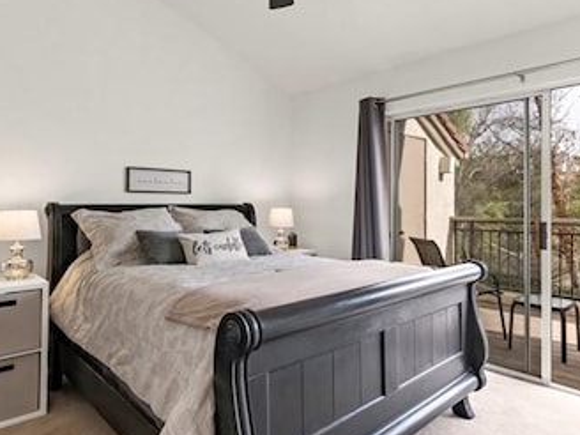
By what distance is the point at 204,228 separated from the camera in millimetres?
3673

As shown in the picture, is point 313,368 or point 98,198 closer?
point 313,368

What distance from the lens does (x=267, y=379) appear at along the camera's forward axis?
1.70 meters

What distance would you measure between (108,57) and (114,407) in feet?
8.57

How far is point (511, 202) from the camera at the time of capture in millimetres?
3480

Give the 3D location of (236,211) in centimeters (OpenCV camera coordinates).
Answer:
(-46, -7, 418)

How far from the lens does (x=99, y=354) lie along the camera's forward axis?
8.34 ft

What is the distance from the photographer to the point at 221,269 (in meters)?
2.88

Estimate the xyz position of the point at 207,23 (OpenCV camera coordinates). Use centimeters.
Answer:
(-73, -176, 417)

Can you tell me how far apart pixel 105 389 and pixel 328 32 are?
3033mm

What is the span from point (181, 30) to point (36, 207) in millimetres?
1923

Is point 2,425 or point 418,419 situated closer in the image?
point 418,419

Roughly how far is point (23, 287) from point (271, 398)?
1865 mm

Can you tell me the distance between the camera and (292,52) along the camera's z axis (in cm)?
427

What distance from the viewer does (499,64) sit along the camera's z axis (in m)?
3.33

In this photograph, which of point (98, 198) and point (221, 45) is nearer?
point (98, 198)

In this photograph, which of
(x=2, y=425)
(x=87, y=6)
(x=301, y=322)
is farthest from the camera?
(x=87, y=6)

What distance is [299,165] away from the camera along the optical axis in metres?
5.00

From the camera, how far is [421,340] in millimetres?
2394

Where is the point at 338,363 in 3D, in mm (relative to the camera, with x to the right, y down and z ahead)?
(201, 580, 1956)

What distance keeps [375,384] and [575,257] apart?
11.4 ft

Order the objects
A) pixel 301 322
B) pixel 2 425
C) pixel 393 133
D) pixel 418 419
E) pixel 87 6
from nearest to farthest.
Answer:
1. pixel 301 322
2. pixel 418 419
3. pixel 2 425
4. pixel 87 6
5. pixel 393 133

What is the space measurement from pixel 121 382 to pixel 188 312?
28.6 inches
